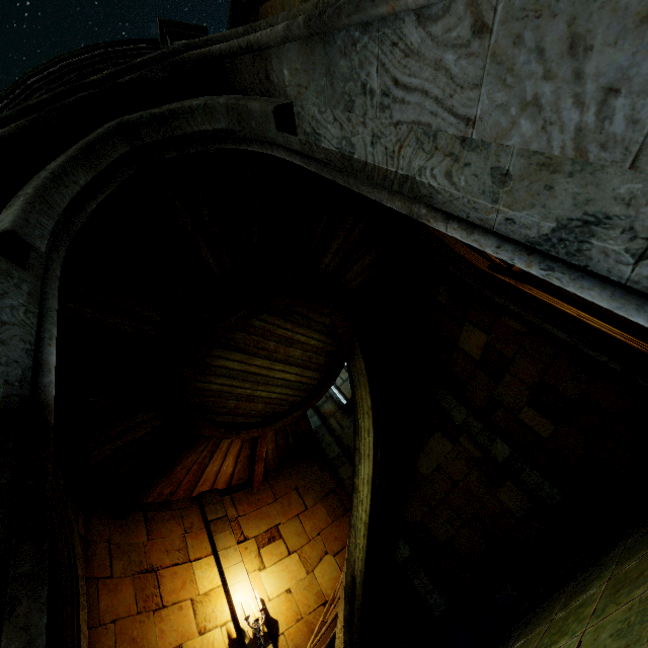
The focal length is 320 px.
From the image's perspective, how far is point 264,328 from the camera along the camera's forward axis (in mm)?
5980

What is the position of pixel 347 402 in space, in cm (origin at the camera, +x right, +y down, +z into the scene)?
(75, 249, 1027)

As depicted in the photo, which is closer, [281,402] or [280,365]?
[280,365]

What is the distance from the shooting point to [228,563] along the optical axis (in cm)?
711

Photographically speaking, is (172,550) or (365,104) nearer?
(365,104)

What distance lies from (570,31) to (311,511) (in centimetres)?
976

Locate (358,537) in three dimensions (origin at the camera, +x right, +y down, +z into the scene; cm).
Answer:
(64, 387, 589)

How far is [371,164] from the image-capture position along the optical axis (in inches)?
52.5

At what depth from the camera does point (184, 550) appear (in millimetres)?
7016

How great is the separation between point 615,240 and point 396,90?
2.59 feet

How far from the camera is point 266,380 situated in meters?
6.80

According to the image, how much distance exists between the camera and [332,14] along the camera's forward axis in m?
1.11

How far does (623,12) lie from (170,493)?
30.7ft

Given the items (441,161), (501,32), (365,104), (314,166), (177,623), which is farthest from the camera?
(177,623)

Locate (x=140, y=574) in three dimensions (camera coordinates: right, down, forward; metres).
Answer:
(-3.45, 4.70, 6.07)

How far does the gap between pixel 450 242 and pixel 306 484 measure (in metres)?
7.38

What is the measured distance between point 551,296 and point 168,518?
9.02m

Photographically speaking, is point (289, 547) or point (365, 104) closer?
point (365, 104)

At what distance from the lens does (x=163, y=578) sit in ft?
20.7

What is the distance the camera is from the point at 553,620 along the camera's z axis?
4547 mm

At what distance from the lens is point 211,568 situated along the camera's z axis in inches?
275

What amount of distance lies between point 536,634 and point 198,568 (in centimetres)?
616

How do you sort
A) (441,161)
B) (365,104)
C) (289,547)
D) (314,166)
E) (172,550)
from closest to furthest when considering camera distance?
(441,161)
(365,104)
(314,166)
(172,550)
(289,547)
